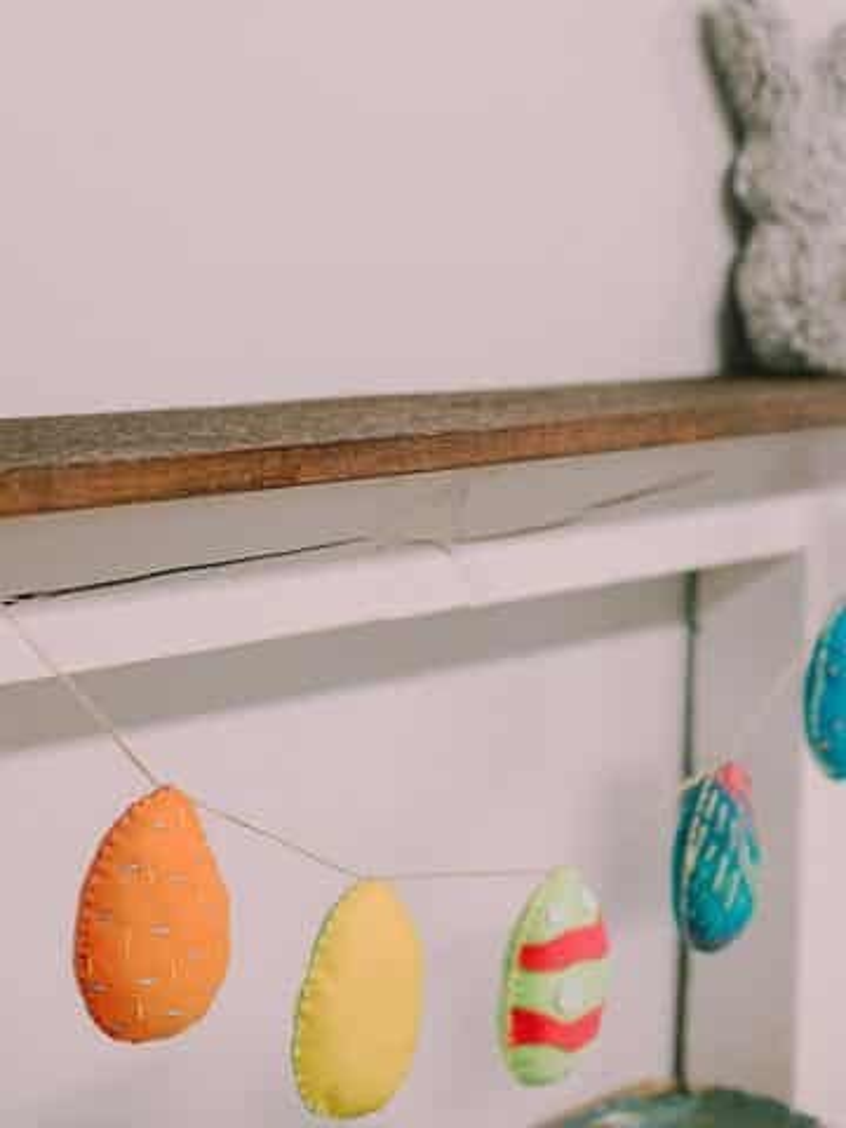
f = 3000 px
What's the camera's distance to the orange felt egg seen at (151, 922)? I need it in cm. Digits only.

91.5

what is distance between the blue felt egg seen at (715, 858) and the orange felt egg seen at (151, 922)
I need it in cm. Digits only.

26.4

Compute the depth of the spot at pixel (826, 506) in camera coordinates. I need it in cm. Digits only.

124.4

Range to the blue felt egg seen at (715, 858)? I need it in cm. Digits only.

109.8

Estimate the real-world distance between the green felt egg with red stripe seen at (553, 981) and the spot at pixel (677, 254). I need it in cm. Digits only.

33.7

